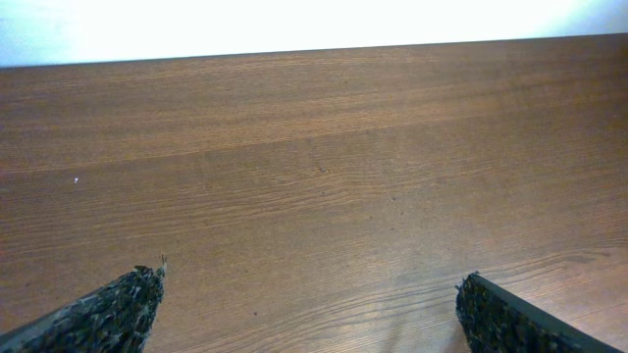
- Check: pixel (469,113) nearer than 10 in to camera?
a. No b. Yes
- a
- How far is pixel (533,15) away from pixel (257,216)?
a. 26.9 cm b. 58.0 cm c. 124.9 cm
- b
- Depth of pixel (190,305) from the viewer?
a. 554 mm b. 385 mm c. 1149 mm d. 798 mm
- b
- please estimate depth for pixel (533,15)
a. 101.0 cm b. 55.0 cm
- b
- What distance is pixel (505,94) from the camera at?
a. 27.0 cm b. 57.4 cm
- b
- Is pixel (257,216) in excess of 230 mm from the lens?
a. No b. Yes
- b
